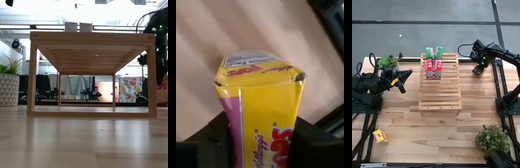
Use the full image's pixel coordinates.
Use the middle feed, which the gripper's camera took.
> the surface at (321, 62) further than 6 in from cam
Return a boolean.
true
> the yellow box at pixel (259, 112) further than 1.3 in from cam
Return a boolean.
true
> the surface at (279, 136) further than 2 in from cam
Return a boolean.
true
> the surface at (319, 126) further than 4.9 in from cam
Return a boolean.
true
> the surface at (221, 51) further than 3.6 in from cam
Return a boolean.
true
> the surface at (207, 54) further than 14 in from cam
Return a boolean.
false
